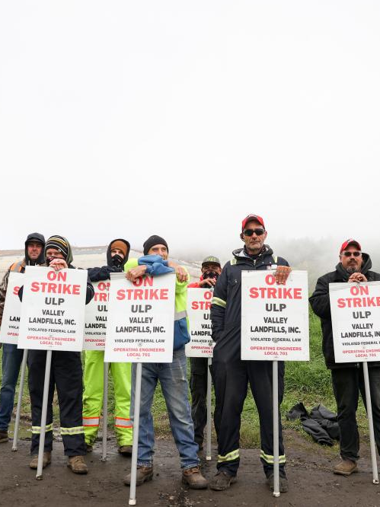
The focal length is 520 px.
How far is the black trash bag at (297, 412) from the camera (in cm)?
765.6
